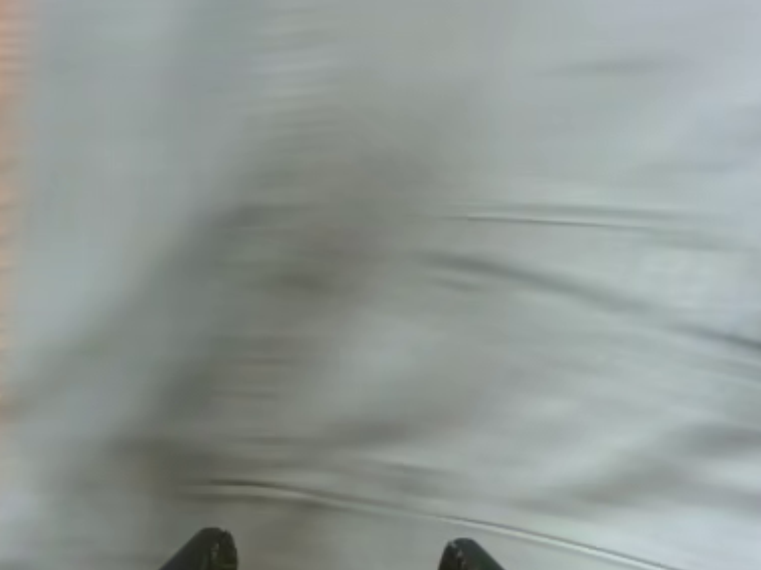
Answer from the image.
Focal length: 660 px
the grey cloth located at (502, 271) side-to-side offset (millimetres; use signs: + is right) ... 47
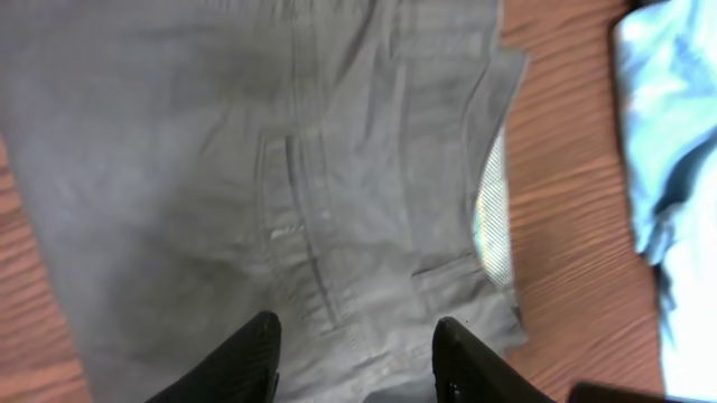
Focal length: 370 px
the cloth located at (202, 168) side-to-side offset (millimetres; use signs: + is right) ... -90
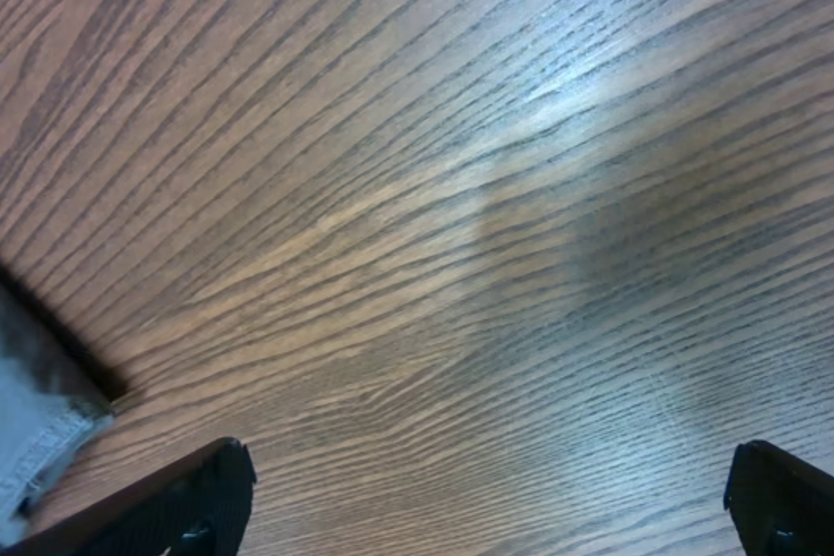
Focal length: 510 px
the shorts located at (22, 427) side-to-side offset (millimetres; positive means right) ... -236
